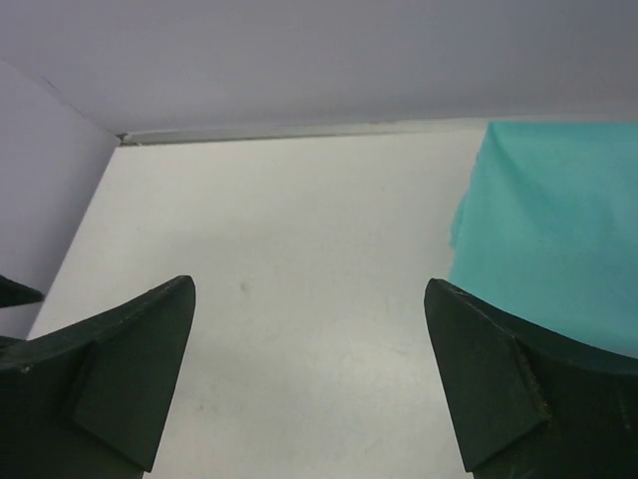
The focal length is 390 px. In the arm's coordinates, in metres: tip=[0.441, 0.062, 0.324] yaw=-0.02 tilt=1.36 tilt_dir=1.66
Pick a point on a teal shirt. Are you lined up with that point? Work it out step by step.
Teal shirt: pixel (548, 230)
Spot straight below the gripper: (446, 383)
Gap right in the image ≈ 0.119 m
Gap up in the image ≈ 0.112 m
Image right, in the arm's axes = (cos(yaw), sin(yaw)) = (cos(-0.02), sin(-0.02)) = (1.000, -0.020)
Image up, in the arm's axes = (-sin(yaw), cos(yaw)) = (0.020, 1.000)
Move = gap right × image right + gap up × image up = 0.119 × (1.000, -0.020) + 0.112 × (0.020, 1.000) = (0.121, 0.110) m
New position = tip + move = (0.441, 0.062) + (0.121, 0.110) = (0.562, 0.172) m
Length of the move = √(0.121² + 0.110²) = 0.164 m
Lined up (within 0.02 m)? 0.164 ≥ 0.02, so no
